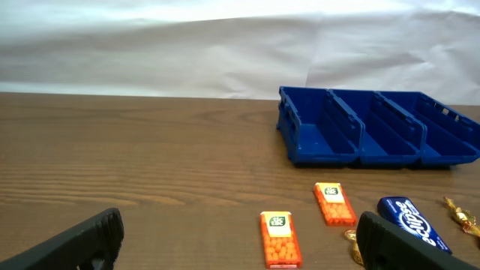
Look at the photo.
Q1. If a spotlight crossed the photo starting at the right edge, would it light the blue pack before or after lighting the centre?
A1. before

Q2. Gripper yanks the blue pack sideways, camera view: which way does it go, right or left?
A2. left

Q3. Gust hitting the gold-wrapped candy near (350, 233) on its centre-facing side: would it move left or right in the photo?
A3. right

